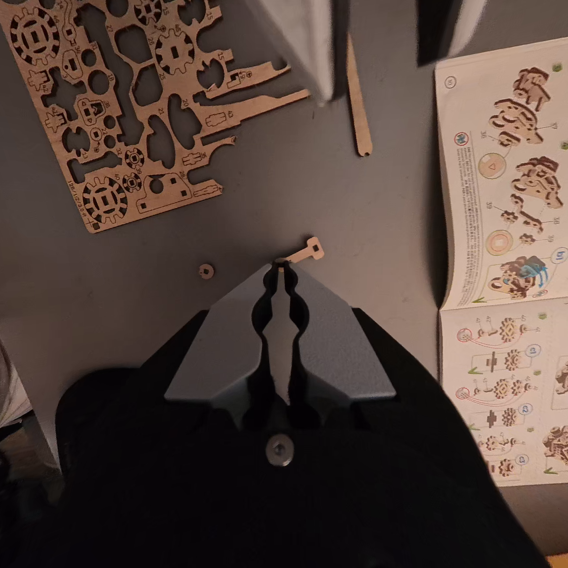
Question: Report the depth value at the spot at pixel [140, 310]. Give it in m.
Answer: Approx. 0.177 m

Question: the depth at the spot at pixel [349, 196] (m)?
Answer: Approx. 0.156 m

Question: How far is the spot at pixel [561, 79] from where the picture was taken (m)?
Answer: Approx. 0.134 m

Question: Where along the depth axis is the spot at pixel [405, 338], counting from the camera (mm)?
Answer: Approx. 173 mm

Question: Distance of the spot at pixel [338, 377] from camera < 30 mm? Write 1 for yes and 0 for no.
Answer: 0

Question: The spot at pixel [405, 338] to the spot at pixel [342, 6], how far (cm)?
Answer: Approx. 17.9 cm

